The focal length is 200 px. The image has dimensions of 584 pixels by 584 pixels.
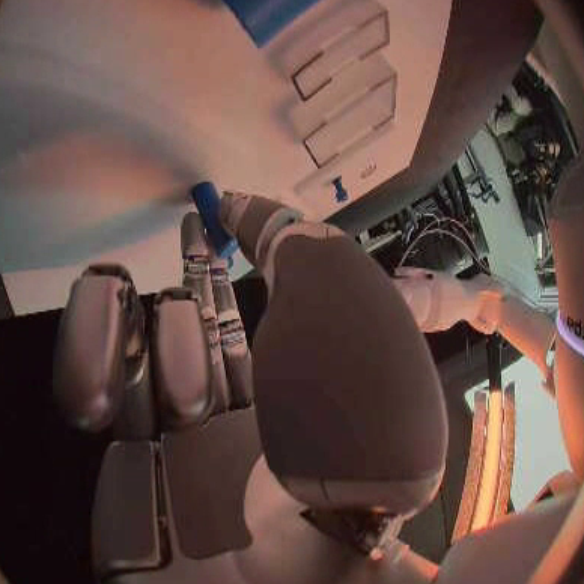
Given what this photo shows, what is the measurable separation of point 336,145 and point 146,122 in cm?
11.9

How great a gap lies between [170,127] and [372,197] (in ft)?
1.207

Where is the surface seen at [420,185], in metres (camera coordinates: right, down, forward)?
(0.352, -0.222, 0.461)

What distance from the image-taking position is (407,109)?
146 mm

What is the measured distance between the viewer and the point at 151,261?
0.171m

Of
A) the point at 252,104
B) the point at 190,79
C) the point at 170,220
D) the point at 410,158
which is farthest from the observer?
the point at 410,158

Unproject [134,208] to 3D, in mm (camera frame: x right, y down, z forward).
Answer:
(-103, -45, 103)

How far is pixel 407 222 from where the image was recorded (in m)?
1.316

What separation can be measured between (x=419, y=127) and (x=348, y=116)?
0.153 metres

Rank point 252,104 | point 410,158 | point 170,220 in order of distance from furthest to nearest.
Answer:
1. point 410,158
2. point 170,220
3. point 252,104

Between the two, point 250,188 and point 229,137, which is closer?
point 229,137

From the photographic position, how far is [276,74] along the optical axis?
0.080m

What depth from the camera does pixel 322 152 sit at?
0.128m

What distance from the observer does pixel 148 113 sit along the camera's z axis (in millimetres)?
62

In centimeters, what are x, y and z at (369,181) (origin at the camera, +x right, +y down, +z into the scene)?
(11.5, -12.7, 26.8)

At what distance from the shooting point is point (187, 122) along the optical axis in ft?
0.259

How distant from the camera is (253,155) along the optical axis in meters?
0.128

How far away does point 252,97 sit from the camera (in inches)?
3.39

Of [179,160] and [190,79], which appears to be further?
[179,160]

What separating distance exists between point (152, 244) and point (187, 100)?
0.388 ft

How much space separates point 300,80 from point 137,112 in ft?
0.253

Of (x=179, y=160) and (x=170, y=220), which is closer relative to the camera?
(x=179, y=160)

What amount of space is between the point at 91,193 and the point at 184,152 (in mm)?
59
